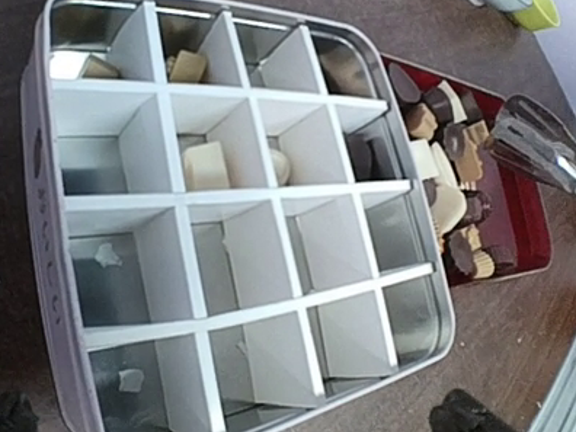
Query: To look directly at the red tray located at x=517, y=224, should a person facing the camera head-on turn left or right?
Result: left
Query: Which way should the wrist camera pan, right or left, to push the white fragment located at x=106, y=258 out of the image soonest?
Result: right
